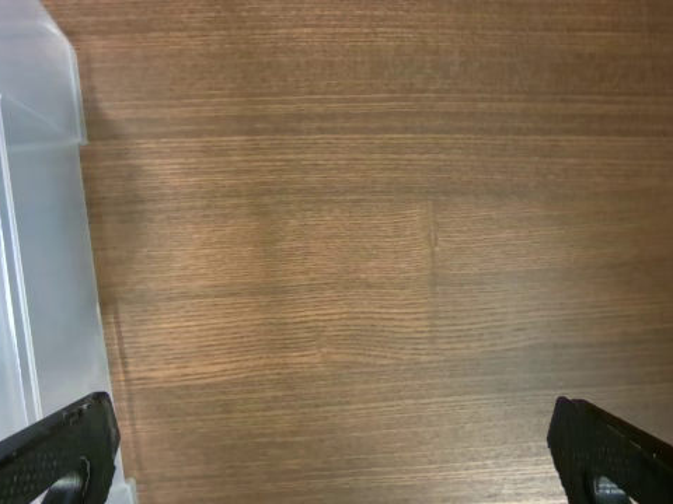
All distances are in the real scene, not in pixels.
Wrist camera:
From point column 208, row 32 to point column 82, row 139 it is 10.0 cm.
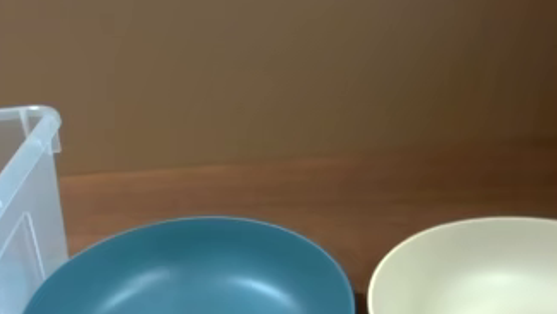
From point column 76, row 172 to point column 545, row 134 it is 52.1 cm.
